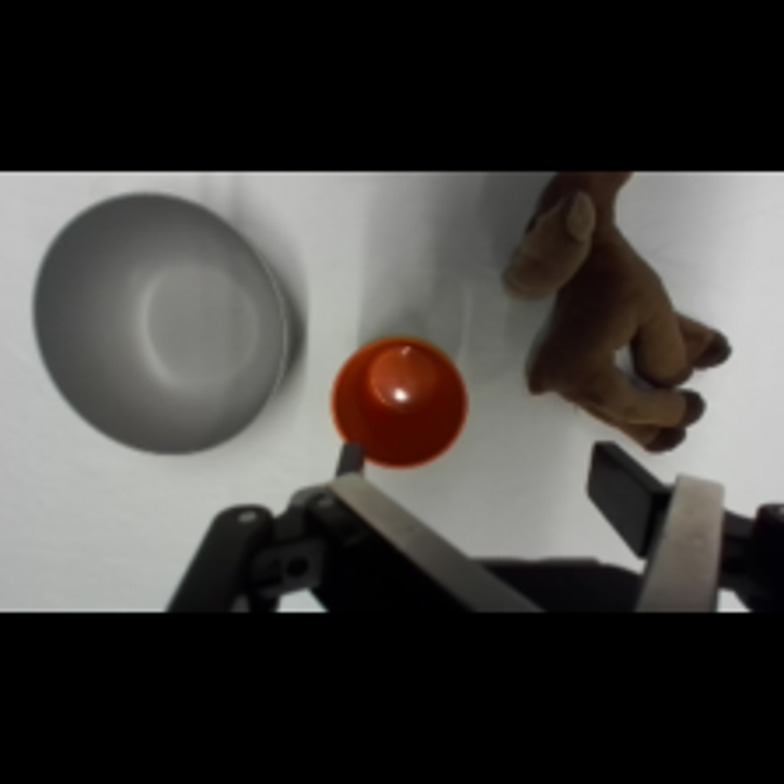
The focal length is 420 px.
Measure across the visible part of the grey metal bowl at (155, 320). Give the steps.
Real size ≈ 17.2 cm
Opposite edges: (76, 408), (244, 240)
Size in the image = √((244 − 76)² + (408 − 240)²) = 238 px
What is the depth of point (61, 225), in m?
0.335
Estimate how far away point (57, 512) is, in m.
0.385
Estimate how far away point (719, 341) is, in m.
0.309
